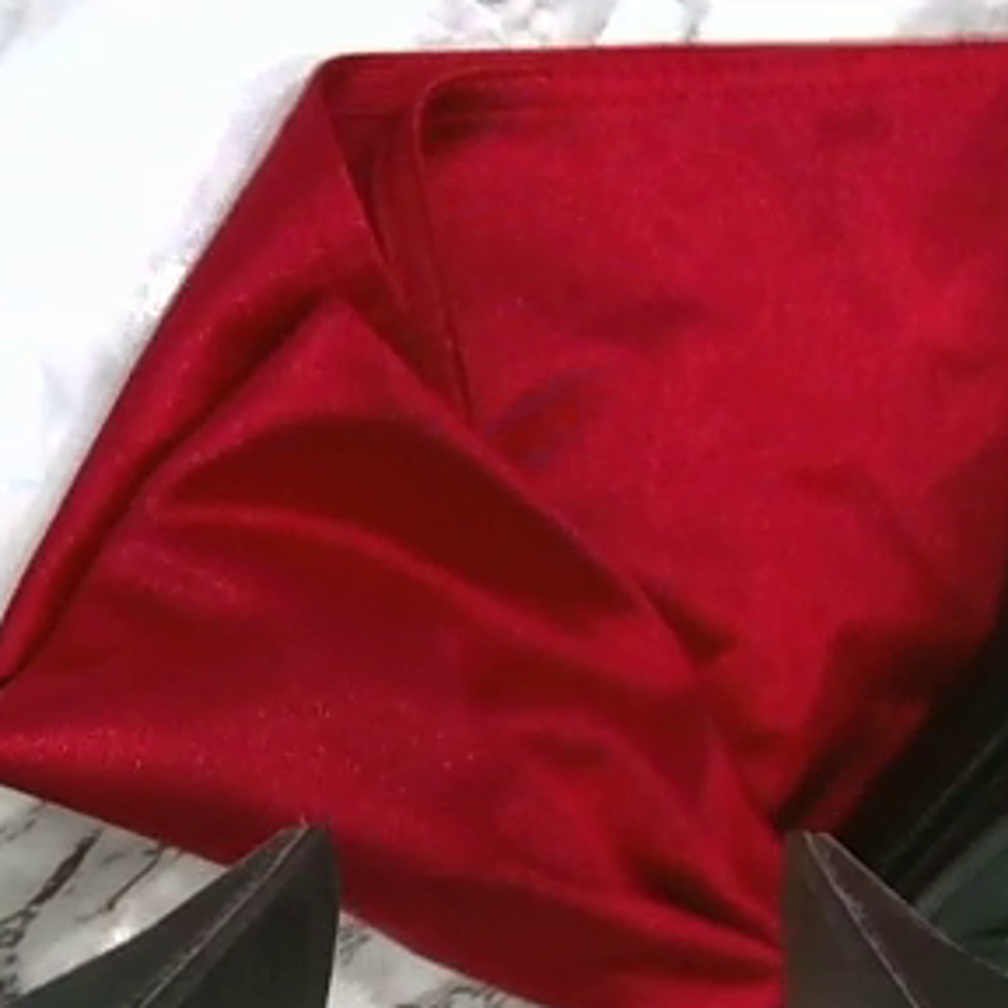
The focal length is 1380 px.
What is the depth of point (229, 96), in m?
0.19
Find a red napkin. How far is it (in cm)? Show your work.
Location: (540, 519)
Edge pixels: (364, 916), (825, 47)
Size in pixels = sqrt((825 - 364)^2 + (916 - 47)^2) = 984 px
Actual size: about 15.5 cm
Distance from the camera = focal length * actual size / size in pixels = 1380 * 15.5 / 984 = 21.7 cm
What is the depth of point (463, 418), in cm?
19.8
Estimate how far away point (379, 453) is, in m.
0.19
